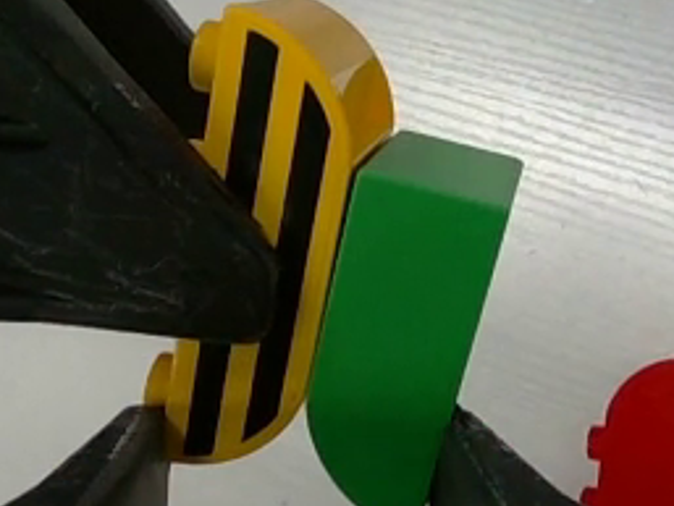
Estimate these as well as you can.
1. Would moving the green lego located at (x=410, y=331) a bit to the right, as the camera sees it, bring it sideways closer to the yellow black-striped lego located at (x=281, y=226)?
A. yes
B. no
B.
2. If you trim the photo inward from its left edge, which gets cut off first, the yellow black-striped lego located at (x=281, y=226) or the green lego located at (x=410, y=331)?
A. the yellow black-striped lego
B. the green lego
A.
